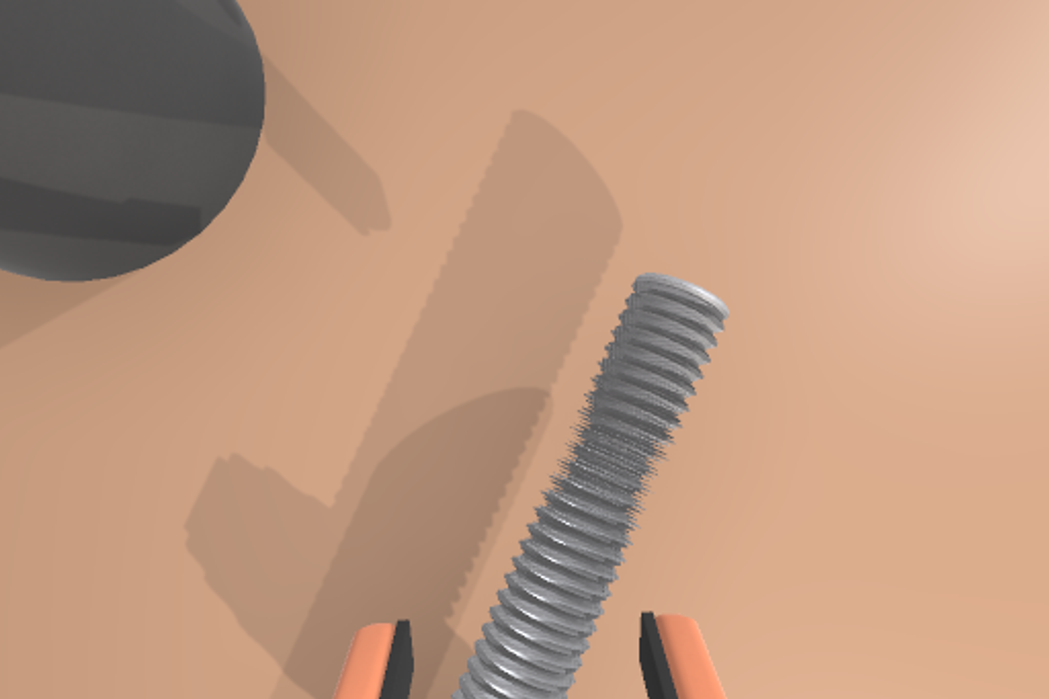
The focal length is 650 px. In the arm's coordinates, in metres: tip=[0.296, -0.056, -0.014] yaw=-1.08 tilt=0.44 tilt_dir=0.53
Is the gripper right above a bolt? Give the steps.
Bolt: at (584, 519)
Where the gripper would land: (527, 588)
Offset right in the image ≈ 0.011 m
Offset up in the image ≈ 0.012 m
Image right, in the arm's axes = (cos(yaw), sin(yaw)) = (cos(-1.08), sin(-1.08)) = (0.471, -0.882)
Image up, in the arm's axes = (-sin(yaw), cos(yaw)) = (0.882, 0.471)
Move = offset right × image right + offset up × image up = 0.011 × (0.471, -0.882) + 0.012 × (0.882, 0.471) = (0.016, -0.004) m
Target = tip + move = (0.296, -0.056) + (0.016, -0.004) = (0.312, -0.060) m
Distance to move = √(0.016² + (-0.004)²) = 0.016 m
Lined up (within 0.02 m)? 0.016 < 0.02, so yes
